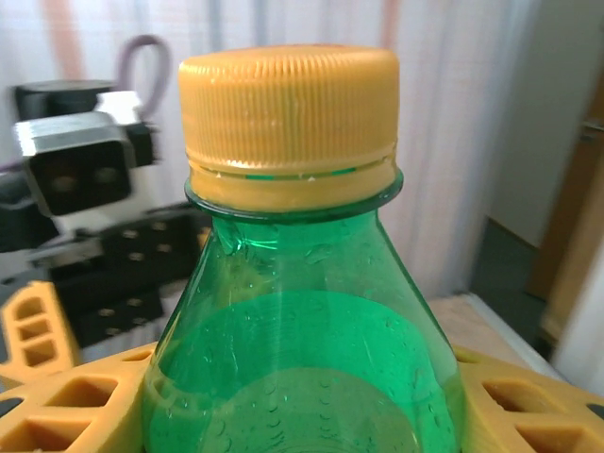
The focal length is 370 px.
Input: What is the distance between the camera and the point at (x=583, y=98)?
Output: Somewhere near 200.9 cm.
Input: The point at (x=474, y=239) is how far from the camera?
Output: The depth is 86.8 cm.
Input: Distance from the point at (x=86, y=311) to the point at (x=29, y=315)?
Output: Straight line: 4.6 cm.
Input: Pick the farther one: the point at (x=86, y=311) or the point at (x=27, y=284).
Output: The point at (x=86, y=311) lies farther out.
